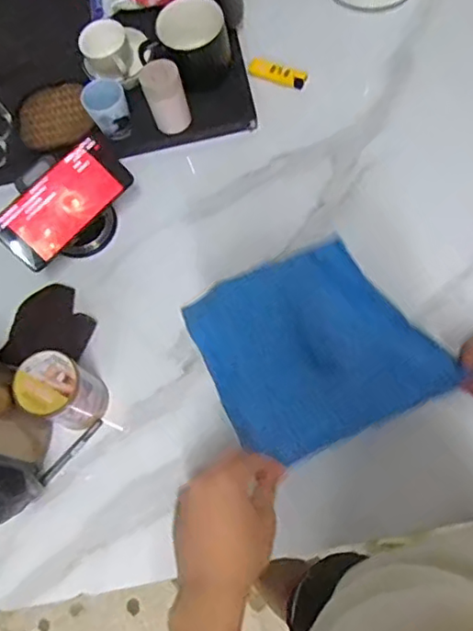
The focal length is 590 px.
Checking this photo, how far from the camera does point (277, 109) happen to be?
2.603ft

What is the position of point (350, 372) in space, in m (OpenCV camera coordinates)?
(0.115, 0.057, 0.588)

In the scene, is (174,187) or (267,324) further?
(174,187)

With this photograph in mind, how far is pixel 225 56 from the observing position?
760mm

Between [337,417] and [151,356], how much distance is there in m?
0.266

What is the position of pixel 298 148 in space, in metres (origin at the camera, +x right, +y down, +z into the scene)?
(0.084, -0.224, 0.780)

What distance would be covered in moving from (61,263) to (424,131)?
20.78 inches

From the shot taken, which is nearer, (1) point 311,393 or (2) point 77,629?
(1) point 311,393

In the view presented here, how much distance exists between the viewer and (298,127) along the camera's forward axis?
0.792m

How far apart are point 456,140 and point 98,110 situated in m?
0.478

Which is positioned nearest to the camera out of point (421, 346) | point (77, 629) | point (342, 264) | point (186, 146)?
point (421, 346)

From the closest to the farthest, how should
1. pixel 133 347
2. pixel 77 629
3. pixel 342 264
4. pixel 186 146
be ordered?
pixel 342 264, pixel 133 347, pixel 186 146, pixel 77 629

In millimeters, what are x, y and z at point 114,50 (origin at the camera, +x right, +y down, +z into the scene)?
(-160, -348, 773)

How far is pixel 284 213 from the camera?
0.759 m

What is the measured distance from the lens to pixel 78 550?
2.150ft

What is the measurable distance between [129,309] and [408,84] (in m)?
0.506

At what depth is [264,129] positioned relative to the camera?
2.588ft

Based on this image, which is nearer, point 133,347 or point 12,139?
point 133,347

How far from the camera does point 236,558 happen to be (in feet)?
1.367

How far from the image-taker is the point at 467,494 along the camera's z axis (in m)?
0.631

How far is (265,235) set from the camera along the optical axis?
0.757 m

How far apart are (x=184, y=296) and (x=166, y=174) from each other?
17.2cm

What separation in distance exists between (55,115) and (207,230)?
27.6cm
